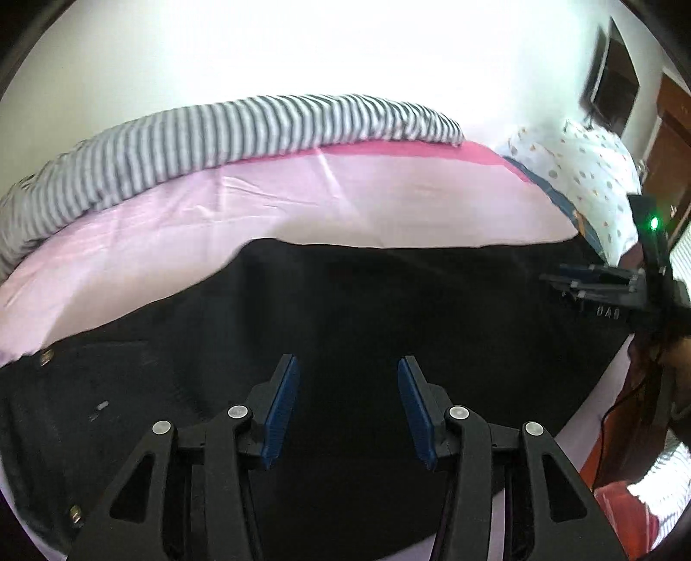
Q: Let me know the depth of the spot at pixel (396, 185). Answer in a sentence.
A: From the viewpoint of this photo, the spot at pixel (396, 185) is 318 millimetres away.
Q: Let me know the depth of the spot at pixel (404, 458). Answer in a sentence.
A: From the viewpoint of this photo, the spot at pixel (404, 458) is 127 millimetres away.
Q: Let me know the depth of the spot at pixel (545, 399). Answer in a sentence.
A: From the viewpoint of this photo, the spot at pixel (545, 399) is 155 millimetres away.
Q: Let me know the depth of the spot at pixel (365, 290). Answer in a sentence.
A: From the viewpoint of this photo, the spot at pixel (365, 290) is 187 millimetres away.
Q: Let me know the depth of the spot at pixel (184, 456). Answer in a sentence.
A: From the viewpoint of this photo, the spot at pixel (184, 456) is 60 millimetres away.
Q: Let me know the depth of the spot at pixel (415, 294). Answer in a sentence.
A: From the viewpoint of this photo, the spot at pixel (415, 294) is 194 millimetres away.
